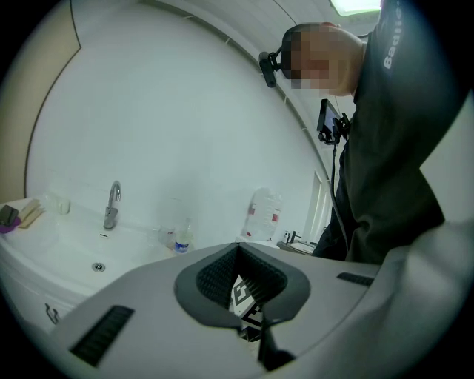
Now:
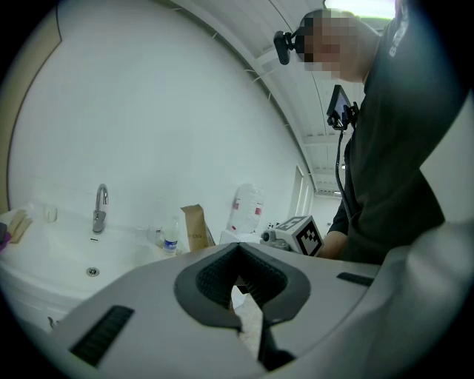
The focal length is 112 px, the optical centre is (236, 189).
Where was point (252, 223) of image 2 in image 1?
[268, 230]
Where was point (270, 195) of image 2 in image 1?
[288, 202]
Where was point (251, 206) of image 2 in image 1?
[268, 212]
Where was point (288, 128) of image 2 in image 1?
[305, 132]
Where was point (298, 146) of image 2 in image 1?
[315, 151]
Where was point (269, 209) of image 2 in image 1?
[287, 216]
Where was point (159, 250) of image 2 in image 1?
[169, 252]
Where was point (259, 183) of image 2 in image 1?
[276, 188]
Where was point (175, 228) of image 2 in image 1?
[188, 230]
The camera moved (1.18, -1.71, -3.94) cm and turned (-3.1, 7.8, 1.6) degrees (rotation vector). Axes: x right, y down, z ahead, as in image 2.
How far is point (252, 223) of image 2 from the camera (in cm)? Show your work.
Match in image 1: (268, 230)
Lens distortion: small
Without the rotation = (268, 230) rotated by (3.1, -7.8, -1.6) degrees = (253, 222)
Shift in x = 253 - 252 = 1 px, too small to triangulate
Estimated depth ≈ 102.9 cm
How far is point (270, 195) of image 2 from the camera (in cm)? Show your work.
Match in image 1: (288, 202)
Lens distortion: small
Without the rotation = (288, 202) rotated by (3.1, -7.8, -1.6) degrees = (271, 194)
Shift in x = 271 - 270 = 1 px, too small to triangulate
Estimated depth ≈ 171.6 cm
